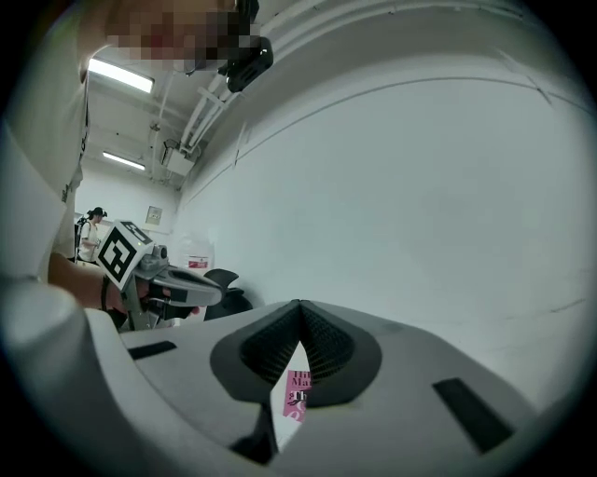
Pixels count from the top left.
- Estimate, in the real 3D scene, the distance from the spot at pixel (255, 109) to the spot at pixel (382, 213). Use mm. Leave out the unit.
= 1920
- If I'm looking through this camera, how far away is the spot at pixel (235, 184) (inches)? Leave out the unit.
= 45.1
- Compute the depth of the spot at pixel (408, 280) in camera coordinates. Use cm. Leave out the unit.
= 35.9
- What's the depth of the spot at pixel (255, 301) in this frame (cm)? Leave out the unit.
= 73.9
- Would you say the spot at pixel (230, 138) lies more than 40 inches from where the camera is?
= Yes.
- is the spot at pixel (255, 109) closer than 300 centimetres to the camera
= Yes.
